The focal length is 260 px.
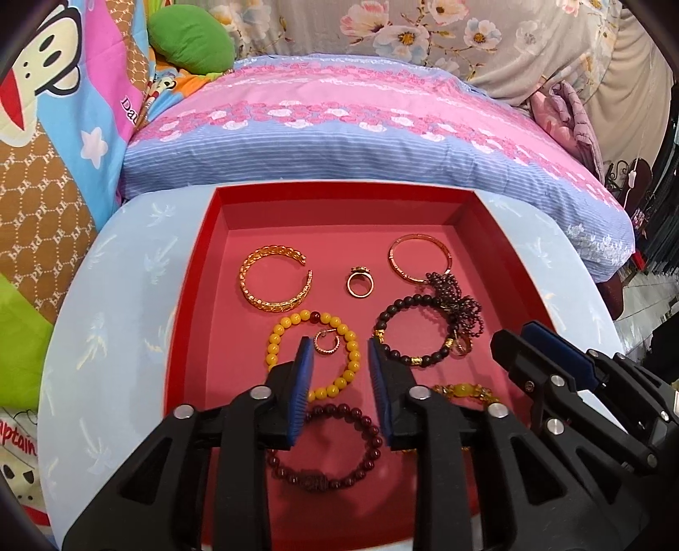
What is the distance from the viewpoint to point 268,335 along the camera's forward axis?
6.74 inches

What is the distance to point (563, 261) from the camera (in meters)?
0.251

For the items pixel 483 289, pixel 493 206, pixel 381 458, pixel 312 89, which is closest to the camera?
pixel 381 458

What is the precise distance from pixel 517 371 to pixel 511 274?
0.118 m

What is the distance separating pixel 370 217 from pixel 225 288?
141 mm

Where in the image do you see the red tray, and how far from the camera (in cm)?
[191,296], 14.2 cm

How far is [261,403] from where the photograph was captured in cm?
7.1

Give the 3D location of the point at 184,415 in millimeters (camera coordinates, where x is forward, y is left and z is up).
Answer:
(62, 48, -44)

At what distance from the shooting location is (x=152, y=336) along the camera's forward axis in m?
0.160

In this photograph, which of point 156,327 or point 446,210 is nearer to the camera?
point 156,327

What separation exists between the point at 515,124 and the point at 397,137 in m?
0.632

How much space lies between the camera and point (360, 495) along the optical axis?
0.112 meters

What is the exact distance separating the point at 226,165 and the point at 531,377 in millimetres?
369

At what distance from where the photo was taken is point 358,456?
0.421ft

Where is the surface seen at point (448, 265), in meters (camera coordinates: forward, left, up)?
(0.222, -0.098, 0.008)

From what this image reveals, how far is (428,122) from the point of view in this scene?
37.4 cm

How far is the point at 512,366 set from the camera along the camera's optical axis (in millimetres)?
93

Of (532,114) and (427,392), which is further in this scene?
(532,114)
